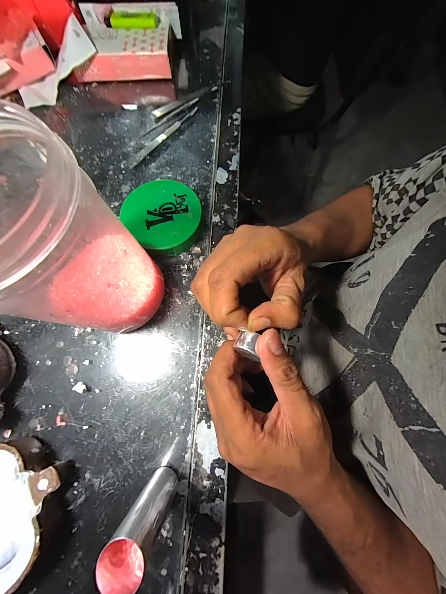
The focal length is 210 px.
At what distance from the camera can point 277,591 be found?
2.472 feet

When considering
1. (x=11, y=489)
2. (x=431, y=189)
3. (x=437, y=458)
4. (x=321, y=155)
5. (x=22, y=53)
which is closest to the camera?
(x=437, y=458)

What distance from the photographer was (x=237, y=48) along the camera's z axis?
36.2cm

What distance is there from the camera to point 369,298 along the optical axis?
0.639 ft

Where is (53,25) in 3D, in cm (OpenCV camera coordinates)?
(-27.2, -43.6, 32.9)

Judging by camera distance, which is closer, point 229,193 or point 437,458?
point 437,458

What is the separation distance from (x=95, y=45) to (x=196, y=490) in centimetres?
57.7

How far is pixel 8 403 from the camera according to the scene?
0.199 m

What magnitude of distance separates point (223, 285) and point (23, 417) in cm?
23.8

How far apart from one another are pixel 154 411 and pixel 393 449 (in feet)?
0.643

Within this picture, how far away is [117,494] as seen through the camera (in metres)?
0.177

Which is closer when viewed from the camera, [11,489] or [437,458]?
[437,458]

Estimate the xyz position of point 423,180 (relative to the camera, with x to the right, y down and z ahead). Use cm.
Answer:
(20.8, -12.1, 21.3)

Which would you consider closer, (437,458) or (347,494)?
(437,458)

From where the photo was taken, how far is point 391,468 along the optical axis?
0.152 metres

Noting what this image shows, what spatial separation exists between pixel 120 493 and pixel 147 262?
204mm

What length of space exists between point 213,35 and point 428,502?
0.851 meters

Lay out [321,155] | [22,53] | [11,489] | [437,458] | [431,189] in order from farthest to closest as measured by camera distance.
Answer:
[321,155] → [22,53] → [431,189] → [11,489] → [437,458]

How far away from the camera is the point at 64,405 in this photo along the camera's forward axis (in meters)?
0.199

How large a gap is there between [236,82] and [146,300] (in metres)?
0.391

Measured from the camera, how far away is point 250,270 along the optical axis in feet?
0.420

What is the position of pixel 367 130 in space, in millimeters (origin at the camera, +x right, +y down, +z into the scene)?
(905, -1045, 1285)

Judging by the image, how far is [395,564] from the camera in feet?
0.572
